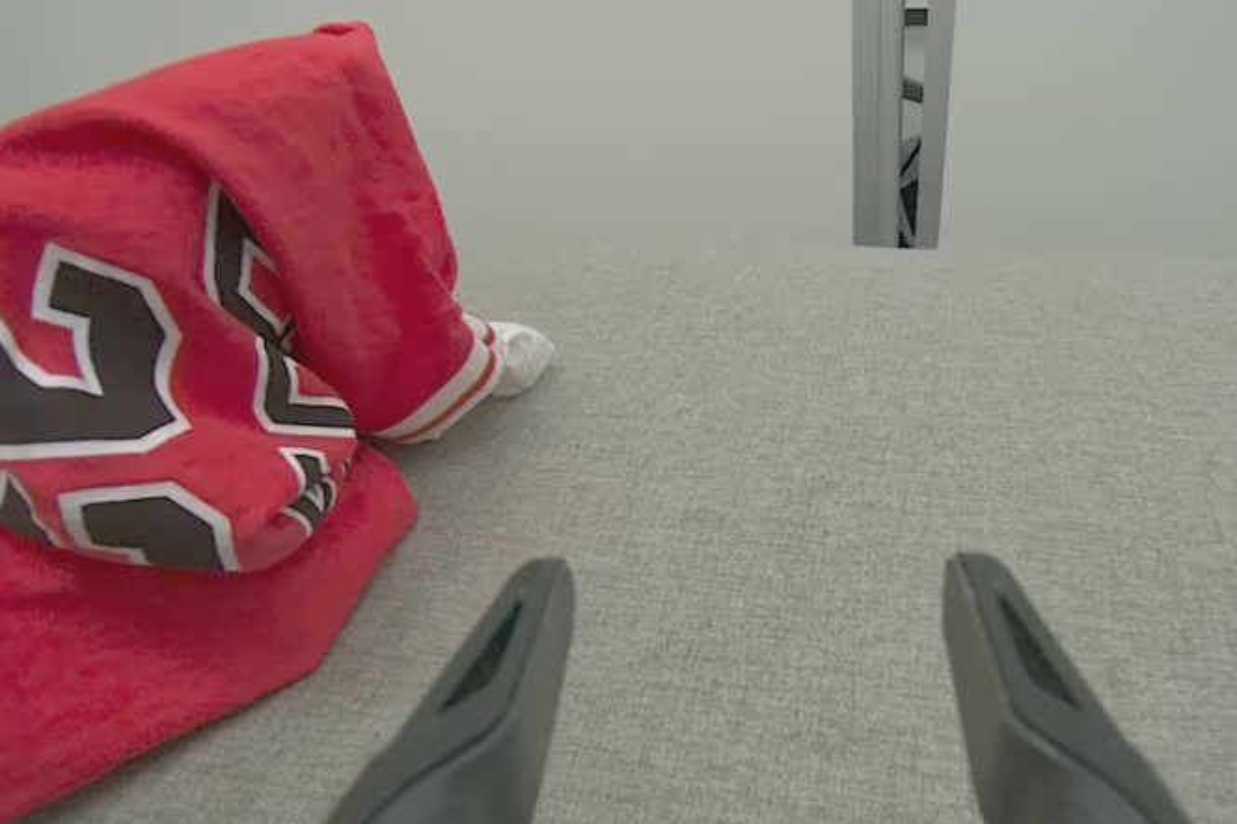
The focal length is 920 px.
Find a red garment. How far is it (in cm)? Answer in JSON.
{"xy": [95, 519], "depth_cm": 16.4}
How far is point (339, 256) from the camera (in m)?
0.208
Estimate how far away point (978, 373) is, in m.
0.303
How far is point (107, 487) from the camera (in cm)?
16.3
